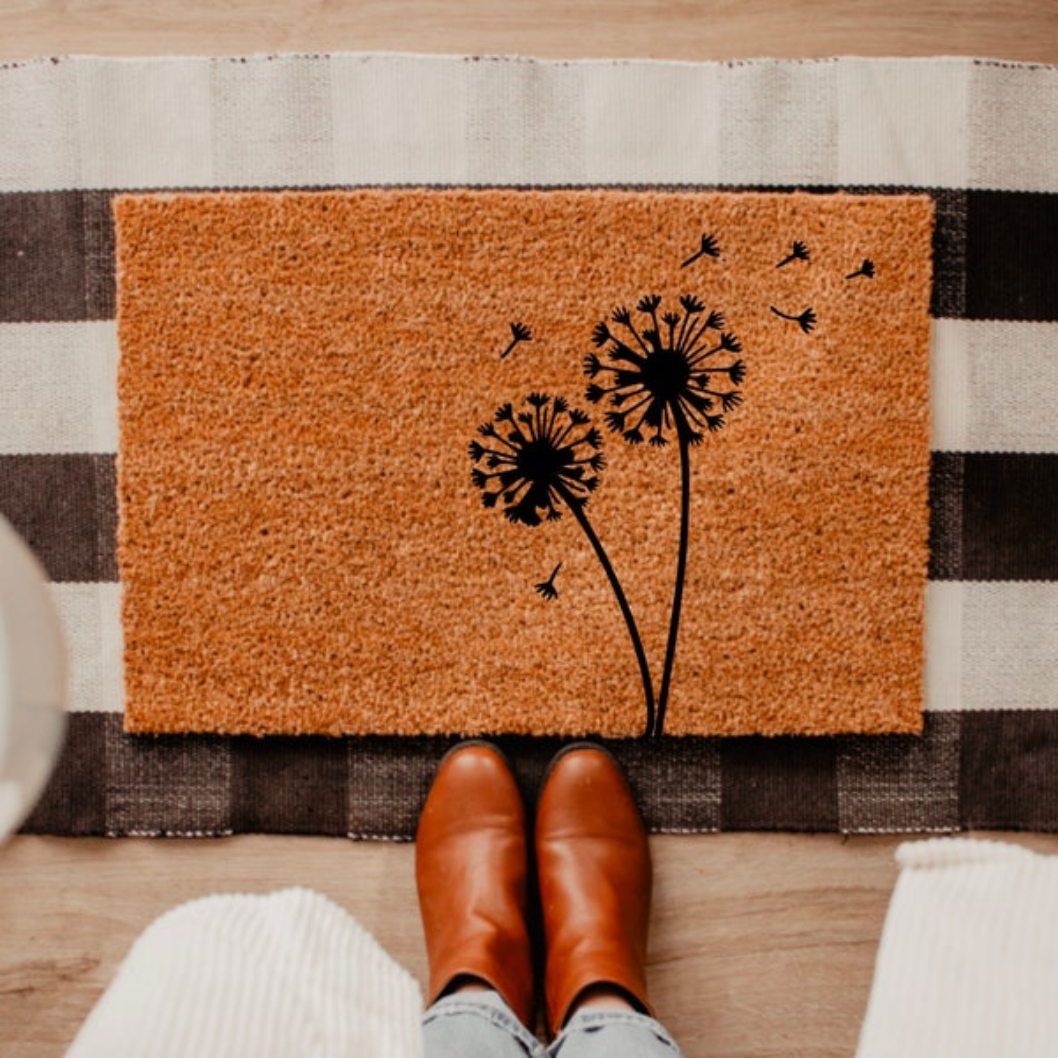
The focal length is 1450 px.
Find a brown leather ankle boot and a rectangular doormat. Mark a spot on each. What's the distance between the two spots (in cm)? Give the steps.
Brown leather ankle boot: at (593, 882), depth ≈ 129.9 cm
Rectangular doormat: at (526, 459), depth ≈ 131.5 cm
Offset in the image plane ≈ 38.5 cm
Depth offset = 131.5 - 129.9 = 1.6 cm
Total distance = sqrt(offset in the image plane^2 + depth offset^2) = sqrt(38.5^2 + 1.6^2) = 38.5 cm
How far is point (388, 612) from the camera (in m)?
1.312
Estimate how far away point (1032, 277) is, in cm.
132.7
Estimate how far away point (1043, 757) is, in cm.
133.0
